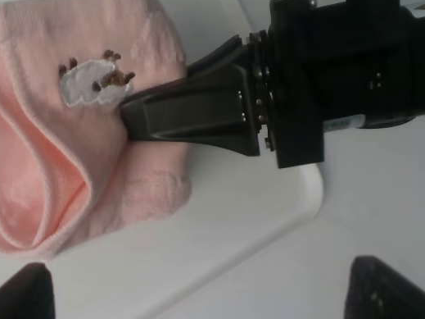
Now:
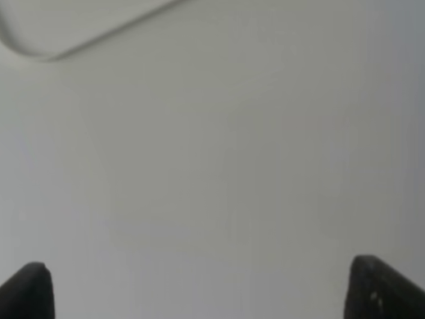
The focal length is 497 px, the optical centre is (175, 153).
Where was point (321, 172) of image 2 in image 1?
out of view
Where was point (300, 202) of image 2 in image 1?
out of view
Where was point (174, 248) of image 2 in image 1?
out of view
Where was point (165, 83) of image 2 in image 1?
out of view
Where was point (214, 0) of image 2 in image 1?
out of view
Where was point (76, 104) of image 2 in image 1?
out of view
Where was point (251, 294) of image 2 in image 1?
out of view
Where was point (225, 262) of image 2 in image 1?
out of view
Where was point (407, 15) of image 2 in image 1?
out of view
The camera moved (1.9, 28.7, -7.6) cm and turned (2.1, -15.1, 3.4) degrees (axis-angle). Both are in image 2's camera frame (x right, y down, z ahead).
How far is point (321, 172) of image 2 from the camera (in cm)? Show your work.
Same point in image 1: out of view, so can't triangulate
Depth by eye ≈ 38.8 cm
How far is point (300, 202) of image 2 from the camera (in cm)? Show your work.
Same point in image 1: out of view, so can't triangulate
Depth by eye ≈ 38.2 cm
